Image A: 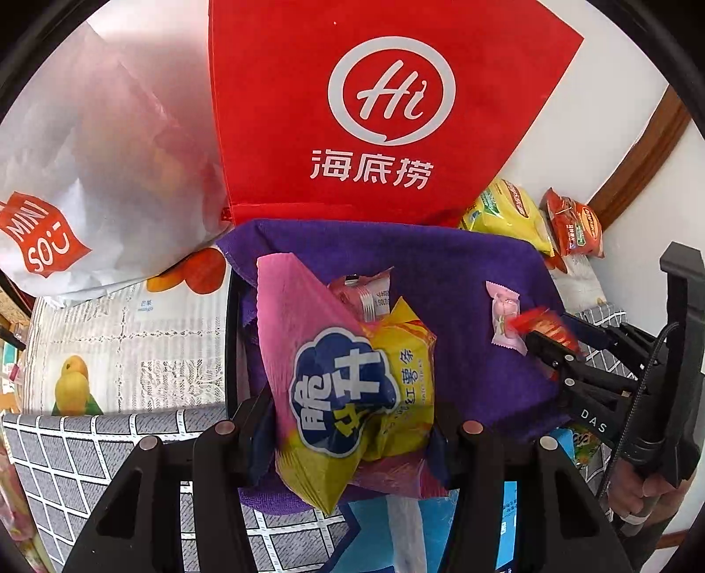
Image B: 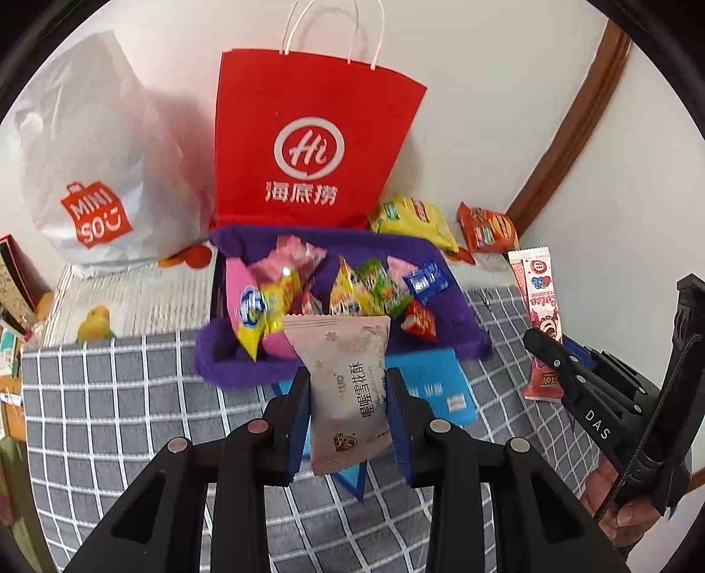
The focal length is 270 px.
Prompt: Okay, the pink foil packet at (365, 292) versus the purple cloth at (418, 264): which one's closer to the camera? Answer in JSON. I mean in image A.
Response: {"answer": "pink foil packet"}

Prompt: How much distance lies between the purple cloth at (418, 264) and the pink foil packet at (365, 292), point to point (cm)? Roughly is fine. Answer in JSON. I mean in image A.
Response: {"answer_cm": 10}

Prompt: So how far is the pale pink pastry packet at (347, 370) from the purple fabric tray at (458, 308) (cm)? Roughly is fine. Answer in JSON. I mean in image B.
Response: {"answer_cm": 29}

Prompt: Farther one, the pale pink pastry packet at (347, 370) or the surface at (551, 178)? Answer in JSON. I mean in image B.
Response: {"answer": "surface at (551, 178)"}

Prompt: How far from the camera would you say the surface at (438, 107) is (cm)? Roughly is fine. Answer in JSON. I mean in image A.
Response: {"answer_cm": 14}

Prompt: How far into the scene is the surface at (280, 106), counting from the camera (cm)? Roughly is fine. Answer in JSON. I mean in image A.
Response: {"answer_cm": 13}

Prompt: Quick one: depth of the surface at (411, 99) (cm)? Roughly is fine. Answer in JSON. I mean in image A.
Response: {"answer_cm": 13}

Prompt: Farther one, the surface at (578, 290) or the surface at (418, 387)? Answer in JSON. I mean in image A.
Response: {"answer": "surface at (578, 290)"}

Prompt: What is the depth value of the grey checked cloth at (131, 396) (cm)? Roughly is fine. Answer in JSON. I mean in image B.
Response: {"answer_cm": 20}

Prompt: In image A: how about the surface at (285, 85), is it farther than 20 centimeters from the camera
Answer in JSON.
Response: {"answer": false}

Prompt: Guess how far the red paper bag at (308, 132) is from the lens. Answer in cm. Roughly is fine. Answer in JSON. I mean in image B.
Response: {"answer_cm": 26}

